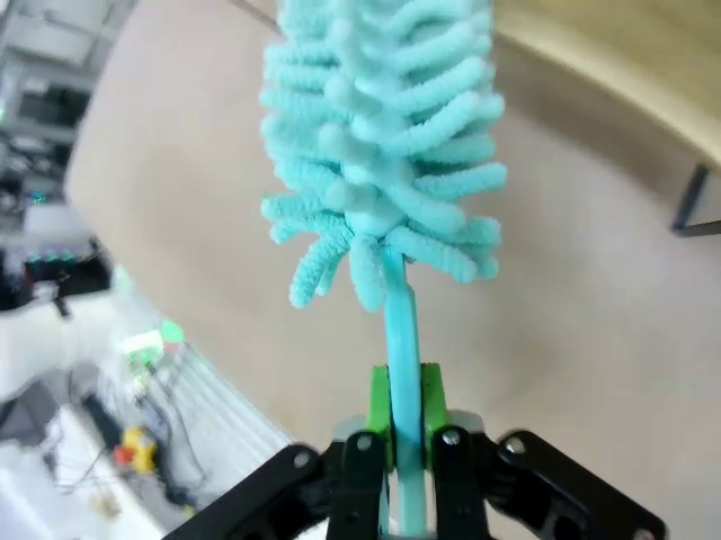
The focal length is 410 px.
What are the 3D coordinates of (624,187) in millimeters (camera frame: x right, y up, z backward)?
(204, 70, -254)

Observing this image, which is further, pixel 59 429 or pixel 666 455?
pixel 59 429

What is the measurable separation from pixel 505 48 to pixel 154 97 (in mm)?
434

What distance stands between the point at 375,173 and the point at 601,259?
237 mm

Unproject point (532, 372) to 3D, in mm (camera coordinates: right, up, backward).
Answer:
(142, -73, -297)

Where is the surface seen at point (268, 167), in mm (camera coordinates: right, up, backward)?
(-82, 113, -390)

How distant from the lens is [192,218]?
1.459ft

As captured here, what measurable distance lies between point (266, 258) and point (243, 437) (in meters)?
0.354

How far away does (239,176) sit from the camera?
0.408 metres

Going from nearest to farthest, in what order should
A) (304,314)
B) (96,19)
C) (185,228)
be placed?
(304,314) < (185,228) < (96,19)

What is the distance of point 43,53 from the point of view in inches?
71.85

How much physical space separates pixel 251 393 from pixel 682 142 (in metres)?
0.470

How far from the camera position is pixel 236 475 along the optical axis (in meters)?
0.631

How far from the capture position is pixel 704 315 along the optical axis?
230 mm

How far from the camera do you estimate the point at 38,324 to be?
47.0cm

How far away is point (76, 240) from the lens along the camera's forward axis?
1805 millimetres

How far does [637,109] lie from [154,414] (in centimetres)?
85.0

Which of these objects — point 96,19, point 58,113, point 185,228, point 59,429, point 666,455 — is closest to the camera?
point 666,455

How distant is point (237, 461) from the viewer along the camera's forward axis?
0.623 metres

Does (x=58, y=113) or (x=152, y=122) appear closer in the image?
(x=152, y=122)

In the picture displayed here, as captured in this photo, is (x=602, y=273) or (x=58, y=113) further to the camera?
(x=58, y=113)

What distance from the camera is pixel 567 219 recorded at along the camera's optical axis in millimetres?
277

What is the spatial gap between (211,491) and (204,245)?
0.498 meters
